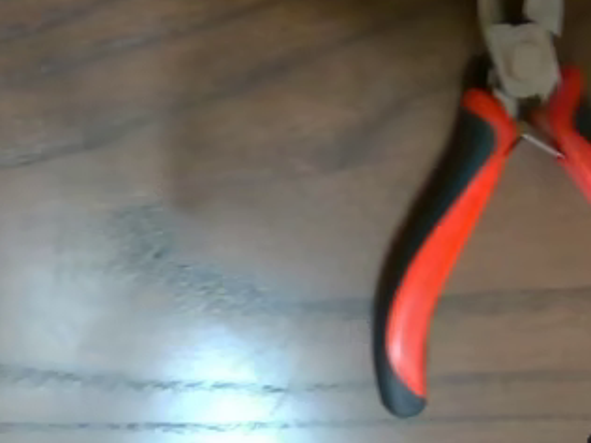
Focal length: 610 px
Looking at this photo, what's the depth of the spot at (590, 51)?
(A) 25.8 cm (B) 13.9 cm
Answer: B
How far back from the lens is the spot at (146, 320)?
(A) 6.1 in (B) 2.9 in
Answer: A
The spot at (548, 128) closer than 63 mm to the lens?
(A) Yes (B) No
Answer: B
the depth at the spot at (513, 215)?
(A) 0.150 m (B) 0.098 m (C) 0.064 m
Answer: A
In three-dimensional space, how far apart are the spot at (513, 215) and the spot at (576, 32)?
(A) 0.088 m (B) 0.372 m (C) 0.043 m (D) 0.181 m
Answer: C
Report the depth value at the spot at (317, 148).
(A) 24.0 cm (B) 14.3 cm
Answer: B
